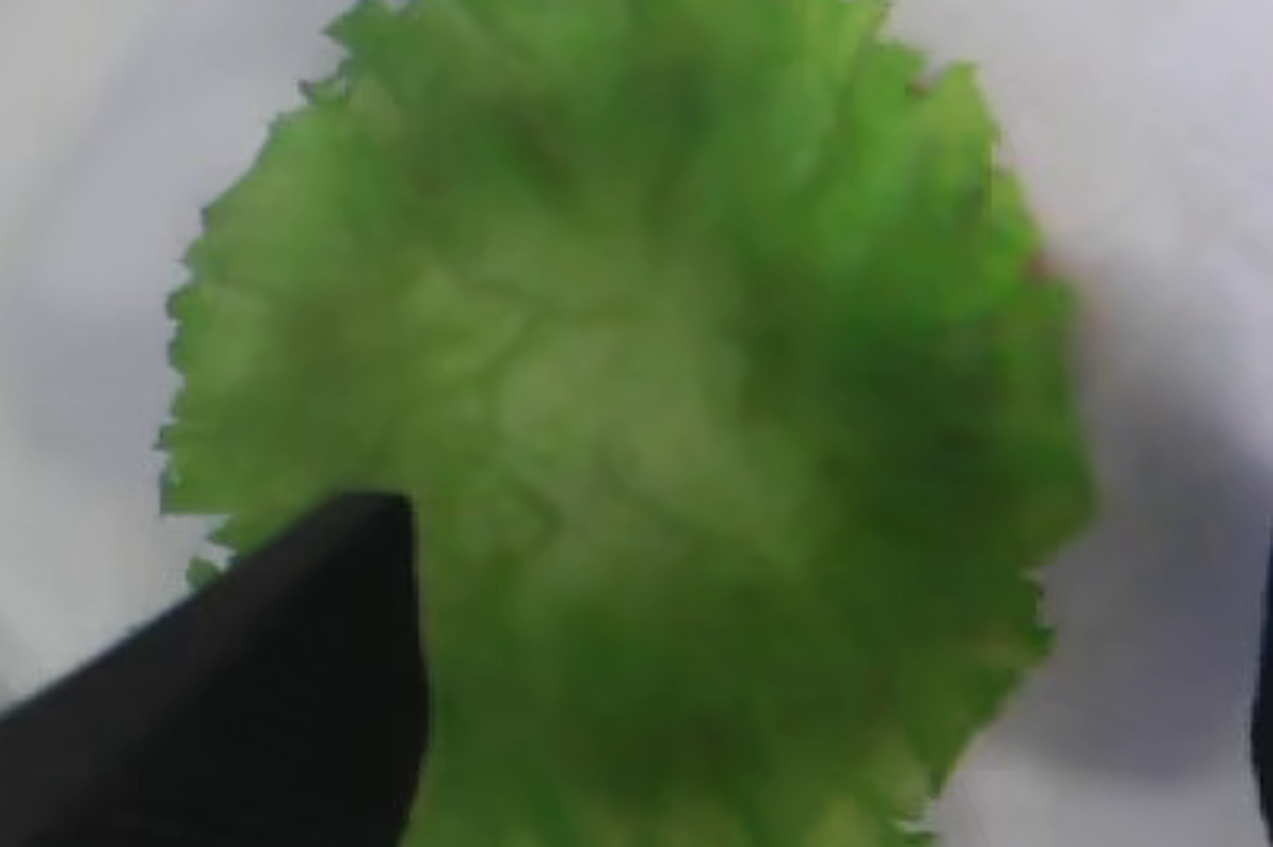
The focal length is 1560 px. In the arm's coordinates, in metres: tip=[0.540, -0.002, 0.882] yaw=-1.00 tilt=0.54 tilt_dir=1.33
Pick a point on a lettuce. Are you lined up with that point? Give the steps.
Lettuce: at (638, 263)
Where the gripper would land: (1022, 503)
Gap right in the picture ≈ -0.045 m
Gap up in the picture ≈ 0.025 m
Picture right, in the arm's axes = (cos(yaw), sin(yaw)) = (cos(-1.00), sin(-1.00)) = (0.540, -0.841)
Picture up, in the arm's axes = (-sin(yaw), cos(yaw)) = (0.841, 0.540)
Move = gap right × picture right + gap up × picture up = -0.045 × (0.540, -0.841) + 0.025 × (0.841, 0.540) = (-0.003, 0.051) m
New position = tip + move = (0.540, -0.002) + (-0.003, 0.051) = (0.537, 0.049) m
Length of the move = √((-0.003)² + 0.051²) = 0.051 m
Lined up (within 0.02 m)? 0.051 ≥ 0.02, so no
